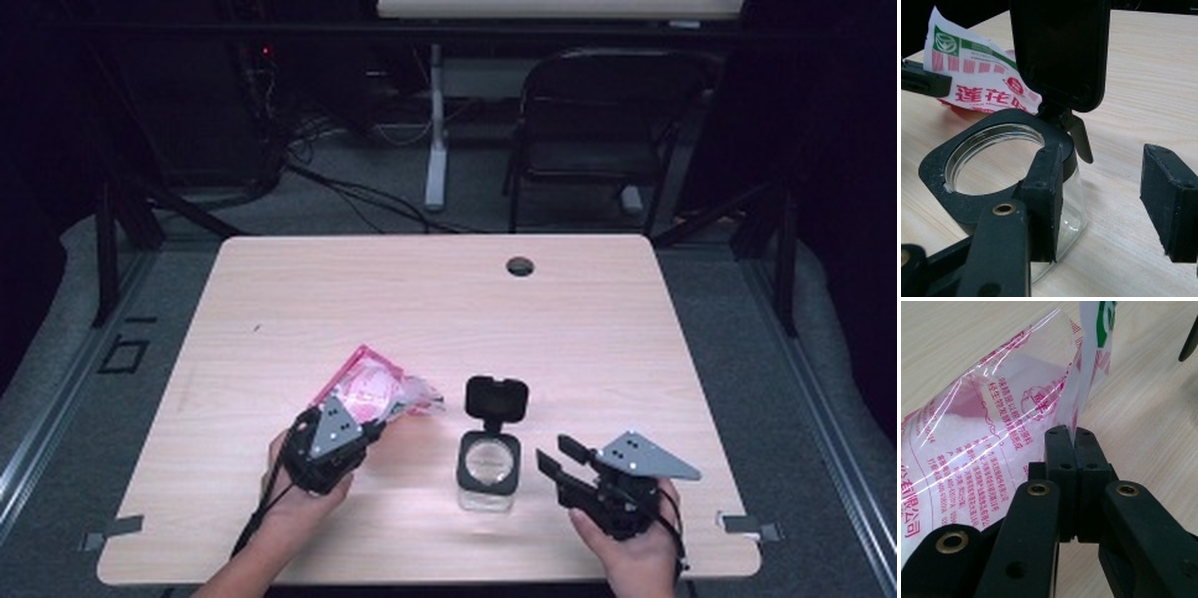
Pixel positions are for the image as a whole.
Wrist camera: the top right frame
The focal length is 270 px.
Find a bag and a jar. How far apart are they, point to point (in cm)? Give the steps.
Bag: pixel (979, 74), depth ~ 26.5 cm
Jar: pixel (998, 167), depth ~ 26.1 cm
Gap in the image plane ~ 9.3 cm
Depth gap = 26.5 - 26.1 = 0.4 cm
Distance = sqrt(gap in the image plane**2 + depth gap**2) = sqrt(9.3**2 + 0.4**2) = 9.3 cm
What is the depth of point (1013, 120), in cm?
17.4
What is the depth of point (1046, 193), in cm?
7.1
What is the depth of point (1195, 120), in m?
0.275
